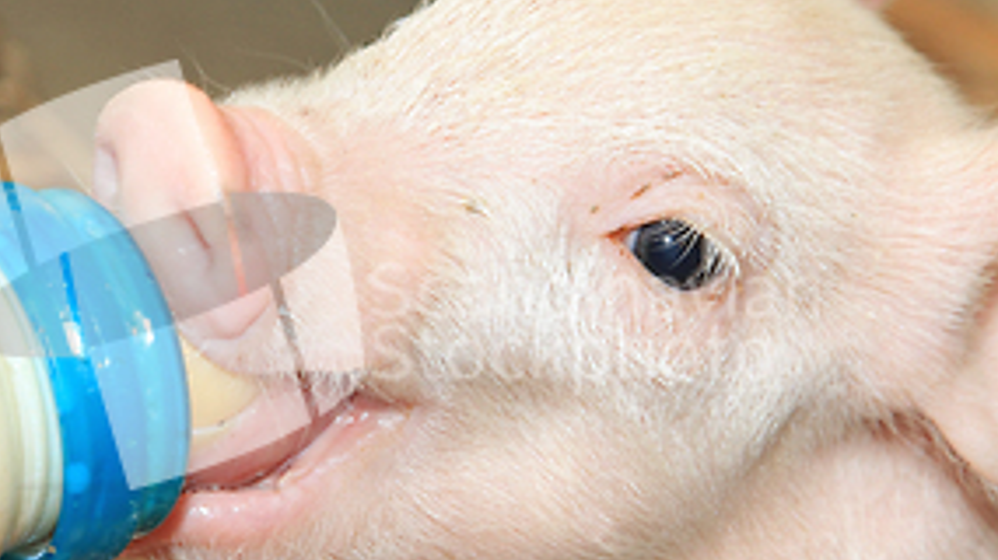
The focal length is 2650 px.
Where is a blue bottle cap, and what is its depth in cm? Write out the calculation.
Pixel: (85, 362)
Endpoints: (36, 190), (131, 540)
Apparent span = √((131 − 36)² + (540 − 190)²) = 363 px
True span ≈ 4.0 cm
Depth = focal length × true span ÷ apparent span = 2650 × 4.0 ÷ 363 = 29.2 cm
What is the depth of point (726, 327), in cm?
34.1
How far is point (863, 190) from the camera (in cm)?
35.1
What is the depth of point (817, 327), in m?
0.351
